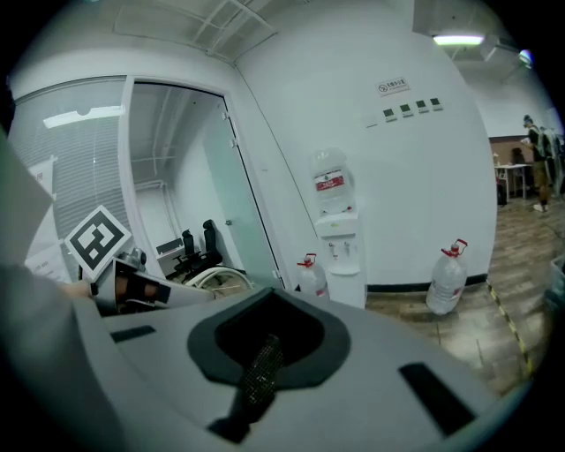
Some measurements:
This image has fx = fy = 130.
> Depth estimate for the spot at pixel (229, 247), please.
2.25 m
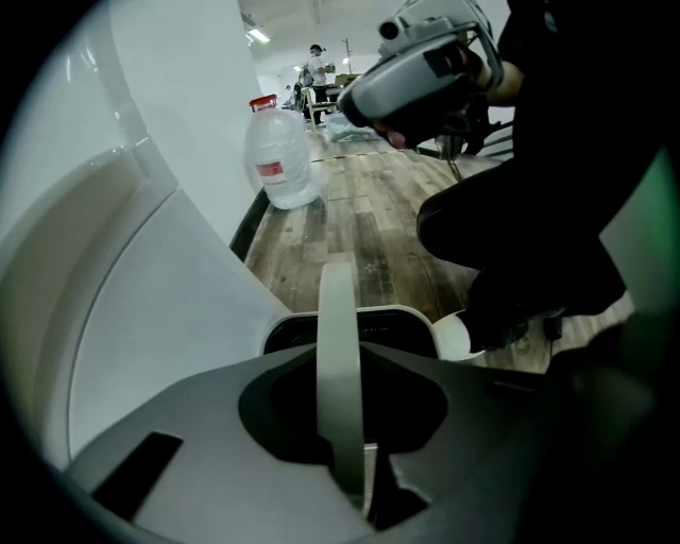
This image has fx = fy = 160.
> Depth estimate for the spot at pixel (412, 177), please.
0.78 m
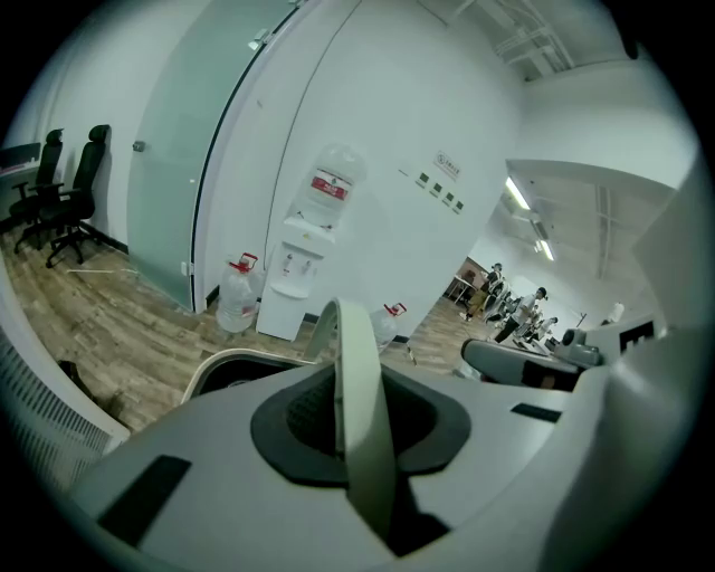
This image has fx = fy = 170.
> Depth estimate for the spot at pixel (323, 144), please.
0.82 m
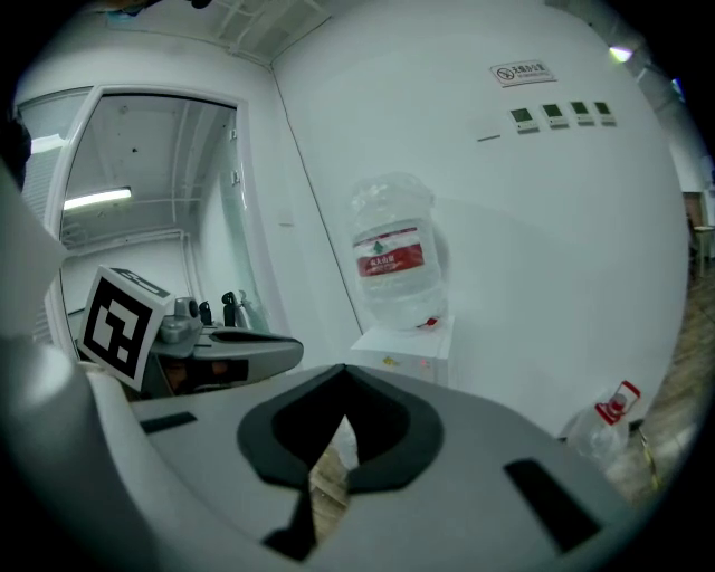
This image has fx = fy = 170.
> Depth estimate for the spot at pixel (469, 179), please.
0.42 m
